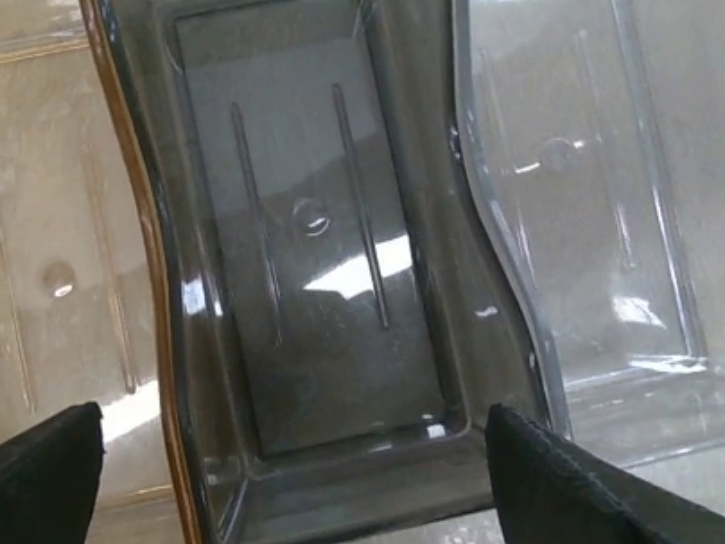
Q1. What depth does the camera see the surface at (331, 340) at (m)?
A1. about 0.216 m

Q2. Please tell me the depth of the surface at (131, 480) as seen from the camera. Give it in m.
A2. about 0.208 m

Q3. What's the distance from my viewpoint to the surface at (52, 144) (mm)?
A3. about 214 mm

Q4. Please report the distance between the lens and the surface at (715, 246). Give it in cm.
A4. about 22.8 cm

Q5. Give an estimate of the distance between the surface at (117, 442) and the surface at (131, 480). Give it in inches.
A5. about 0.5 in

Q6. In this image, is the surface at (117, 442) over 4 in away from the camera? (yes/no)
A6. yes

